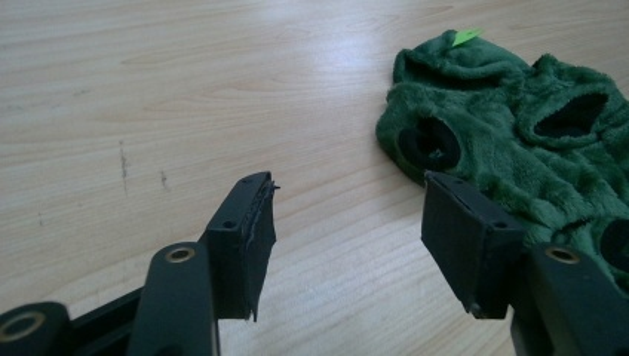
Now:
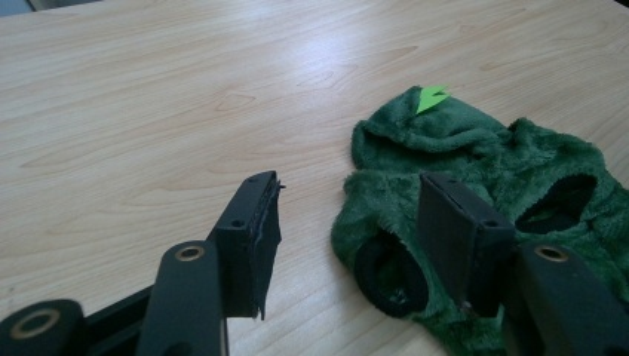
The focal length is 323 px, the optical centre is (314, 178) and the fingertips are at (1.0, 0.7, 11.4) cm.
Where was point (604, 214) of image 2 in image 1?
[612, 125]
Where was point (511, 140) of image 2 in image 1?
[534, 74]
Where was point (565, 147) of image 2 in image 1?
[583, 78]
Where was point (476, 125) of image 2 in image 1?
[504, 58]
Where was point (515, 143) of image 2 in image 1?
[538, 73]
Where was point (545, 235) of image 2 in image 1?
[559, 139]
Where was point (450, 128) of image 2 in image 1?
[481, 59]
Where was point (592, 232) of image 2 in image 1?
[600, 141]
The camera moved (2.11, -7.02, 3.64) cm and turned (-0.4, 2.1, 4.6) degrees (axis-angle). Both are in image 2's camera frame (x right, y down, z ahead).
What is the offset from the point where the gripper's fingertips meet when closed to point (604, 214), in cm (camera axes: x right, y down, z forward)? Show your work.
Match in image 1: (612, 125)
Lens distortion: small
Corrected for the turn = (612, 125) rotated by (0.4, -2.1, -4.6) degrees = (586, 102)
Disparity in y = 102 - 214 = -112 px
Pixels from centre = 102 - 178 = -76 px
Depth = (focal length * move down - pixels from centre * move ahead) / disparity = (323 * (-7.02) - (-76) * 3.64) / (-112) = (-2267.46 - (-276.64)) / (-112) = -1990.82 / (-112) = 17.8 cm
Right of the camera = (x - centre x) * depth / focal length = (604 - 314) * 17.8 / 323 = 16.0 cm
Down from the camera = (y - centre y) * depth / focal length = (214 - 178) * 17.8 / 323 = 2.0 cm
Offset = (right, down, depth) - fingertips = (16.0, 2.0, 17.8) - (1.0, 0.7, 11.4) = (15.0, 1.3, 6.4) cm
Would closing now pinch that exact spot? no
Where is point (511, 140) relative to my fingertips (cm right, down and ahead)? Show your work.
Match in image 1: (534, 74)
Lens distortion: small
Corrected for the turn = (534, 74) rotated by (0.4, -2.1, -4.6) degrees = (509, 57)
Disparity in y = 57 - 140 = -83 px
Pixels from centre = 57 - 178 = -121 px
Depth = (focal length * move down - pixels from centre * move ahead) / disparity = (323 * (-7.02) - (-121) * 3.64) / (-83) = (-2267.46 - (-440.44)) / (-83) = -1827.02 / (-83) = 22.0 cm
Right of the camera = (x - centre x) * depth / focal length = (511 - 314) * 22.0 / 323 = 13.4 cm
Down from the camera = (y - centre y) * depth / focal length = (140 - 178) * 22.0 / 323 = -2.6 cm
Offset = (right, down, depth) - fingertips = (13.4, -2.6, 22.0) - (1.0, 0.7, 11.4) = (12.4, -3.3, 10.6) cm
Would closing now pinch that exact spot? no
